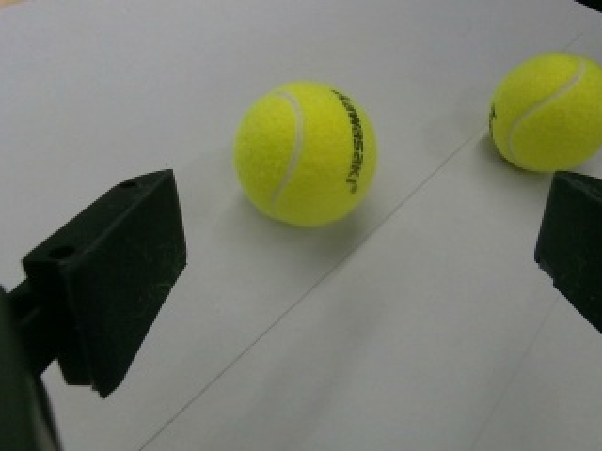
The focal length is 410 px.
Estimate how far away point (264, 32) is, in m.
0.306
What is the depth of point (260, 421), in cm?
15.5
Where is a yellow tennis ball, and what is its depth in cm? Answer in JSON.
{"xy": [305, 141], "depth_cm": 16.4}
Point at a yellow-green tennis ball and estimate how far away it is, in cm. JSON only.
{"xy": [555, 98], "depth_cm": 21.0}
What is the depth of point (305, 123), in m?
0.165
